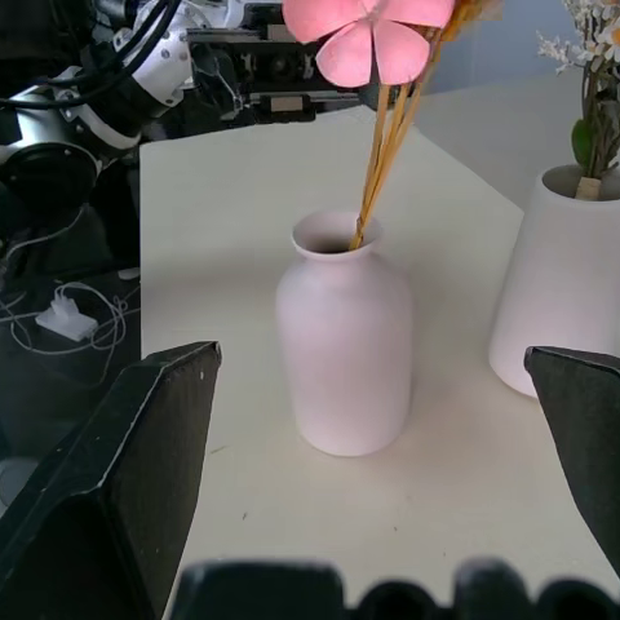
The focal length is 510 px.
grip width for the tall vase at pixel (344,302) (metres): 0.070
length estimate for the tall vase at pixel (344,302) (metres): 0.140
